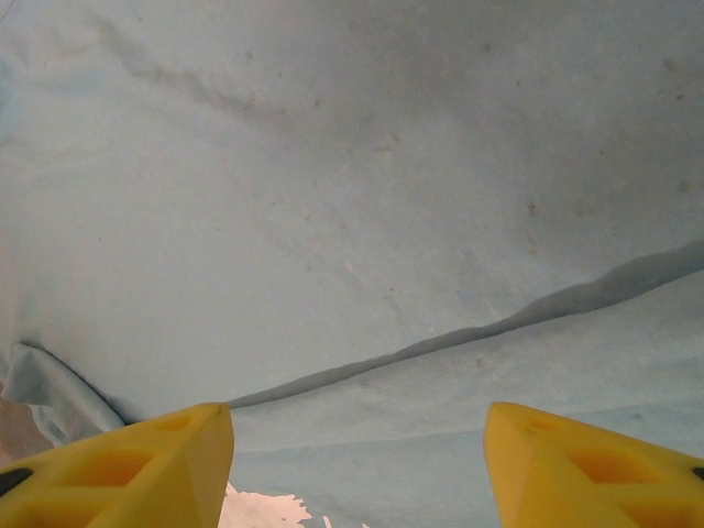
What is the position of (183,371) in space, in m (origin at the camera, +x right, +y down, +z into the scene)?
(-0.108, 0.069, 0.267)

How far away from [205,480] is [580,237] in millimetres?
114

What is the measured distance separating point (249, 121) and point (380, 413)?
136 mm

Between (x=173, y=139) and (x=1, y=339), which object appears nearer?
(x=173, y=139)

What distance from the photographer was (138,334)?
283 millimetres

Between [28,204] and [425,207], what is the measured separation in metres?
0.30

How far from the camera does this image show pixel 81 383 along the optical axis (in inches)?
14.37

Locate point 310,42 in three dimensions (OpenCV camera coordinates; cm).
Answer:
(-1.6, -7.5, 14.8)

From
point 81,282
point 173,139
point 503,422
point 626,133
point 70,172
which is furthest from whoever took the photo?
point 81,282

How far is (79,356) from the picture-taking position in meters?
0.35

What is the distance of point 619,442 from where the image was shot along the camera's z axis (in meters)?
0.07

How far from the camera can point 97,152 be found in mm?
237

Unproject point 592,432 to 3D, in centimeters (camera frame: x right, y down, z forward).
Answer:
(4.1, 3.0, 7.4)

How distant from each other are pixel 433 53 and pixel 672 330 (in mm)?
105

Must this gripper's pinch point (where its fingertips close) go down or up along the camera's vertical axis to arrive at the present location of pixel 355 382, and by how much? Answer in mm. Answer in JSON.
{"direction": "down", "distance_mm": 19}

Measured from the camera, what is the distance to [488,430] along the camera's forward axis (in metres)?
0.09

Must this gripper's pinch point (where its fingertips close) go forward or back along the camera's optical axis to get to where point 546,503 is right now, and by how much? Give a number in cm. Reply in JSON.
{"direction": "back", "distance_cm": 2.8}

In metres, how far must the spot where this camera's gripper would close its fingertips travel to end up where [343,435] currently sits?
0.12

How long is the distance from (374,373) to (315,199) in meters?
0.08

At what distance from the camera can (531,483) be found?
0.07 meters

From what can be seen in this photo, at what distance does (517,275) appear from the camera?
0.452 feet

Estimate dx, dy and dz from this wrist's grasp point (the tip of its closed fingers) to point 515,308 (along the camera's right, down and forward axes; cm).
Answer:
(5.2, -1.9, 4.9)

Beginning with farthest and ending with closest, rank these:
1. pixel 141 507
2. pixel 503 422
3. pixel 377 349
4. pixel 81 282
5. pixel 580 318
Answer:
1. pixel 81 282
2. pixel 377 349
3. pixel 580 318
4. pixel 503 422
5. pixel 141 507

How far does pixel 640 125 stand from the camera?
0.355 ft

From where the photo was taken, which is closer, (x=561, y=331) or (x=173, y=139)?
(x=561, y=331)

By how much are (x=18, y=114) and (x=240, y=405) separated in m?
0.23

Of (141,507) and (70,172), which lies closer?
(141,507)
